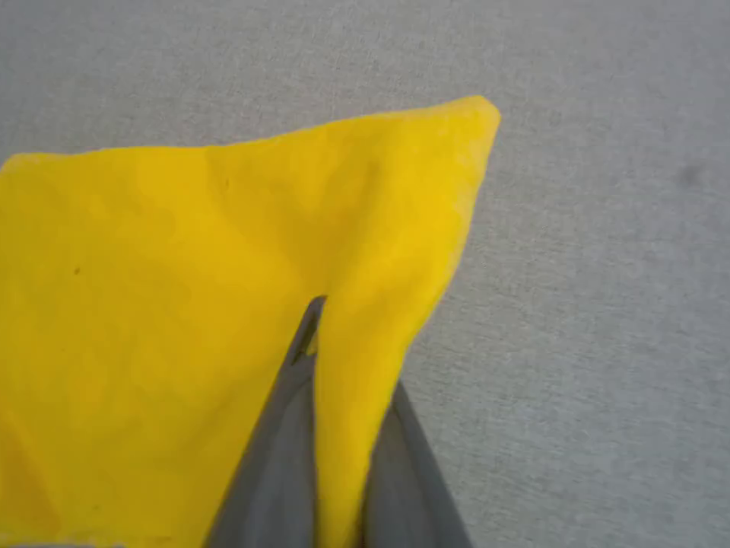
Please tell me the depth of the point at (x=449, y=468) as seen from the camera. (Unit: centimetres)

15.0 centimetres

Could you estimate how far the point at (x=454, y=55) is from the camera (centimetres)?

21.6 centimetres

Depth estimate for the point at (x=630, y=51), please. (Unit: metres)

0.226 metres

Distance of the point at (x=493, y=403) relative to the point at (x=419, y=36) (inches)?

7.9 inches

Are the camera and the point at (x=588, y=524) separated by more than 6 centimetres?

yes

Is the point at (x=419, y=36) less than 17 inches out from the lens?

yes

